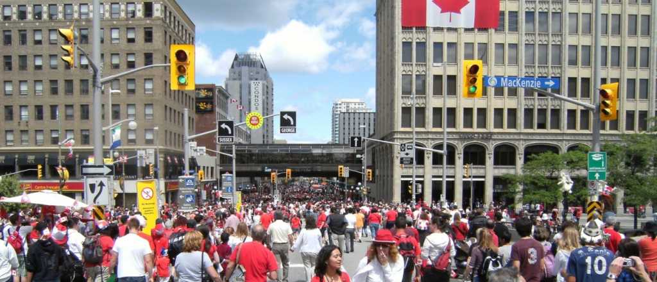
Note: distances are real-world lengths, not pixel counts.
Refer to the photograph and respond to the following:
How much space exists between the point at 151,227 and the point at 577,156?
109 feet

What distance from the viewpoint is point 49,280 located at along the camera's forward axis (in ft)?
28.0

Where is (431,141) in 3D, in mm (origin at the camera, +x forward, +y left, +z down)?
(53875, -10068, 94)

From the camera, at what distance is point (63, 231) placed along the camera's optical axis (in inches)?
423

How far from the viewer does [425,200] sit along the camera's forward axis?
5378 centimetres

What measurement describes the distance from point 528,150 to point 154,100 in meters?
37.9

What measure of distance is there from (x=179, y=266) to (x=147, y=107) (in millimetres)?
51756

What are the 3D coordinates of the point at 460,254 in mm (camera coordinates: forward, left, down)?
(10898, -2608, 2240)

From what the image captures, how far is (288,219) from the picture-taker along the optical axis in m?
21.8

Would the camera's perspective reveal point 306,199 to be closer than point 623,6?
No

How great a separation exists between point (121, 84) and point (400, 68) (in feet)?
93.1

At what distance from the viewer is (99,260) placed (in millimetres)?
9852

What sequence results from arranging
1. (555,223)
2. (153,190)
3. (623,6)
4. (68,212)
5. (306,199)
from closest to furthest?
(153,190)
(68,212)
(555,223)
(623,6)
(306,199)

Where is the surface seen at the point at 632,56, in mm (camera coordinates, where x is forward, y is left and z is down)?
(53719, -29615, -8287)

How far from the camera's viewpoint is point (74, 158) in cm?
5622

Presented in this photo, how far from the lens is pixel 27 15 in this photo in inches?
2175

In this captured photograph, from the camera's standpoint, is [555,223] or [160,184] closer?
[555,223]

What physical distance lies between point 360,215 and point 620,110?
42790 millimetres

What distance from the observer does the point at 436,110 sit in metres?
54.5

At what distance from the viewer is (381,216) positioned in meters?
23.0

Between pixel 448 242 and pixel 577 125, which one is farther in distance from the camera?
pixel 577 125

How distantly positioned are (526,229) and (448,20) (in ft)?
35.8

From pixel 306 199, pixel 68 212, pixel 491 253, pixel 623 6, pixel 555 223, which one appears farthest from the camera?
pixel 306 199
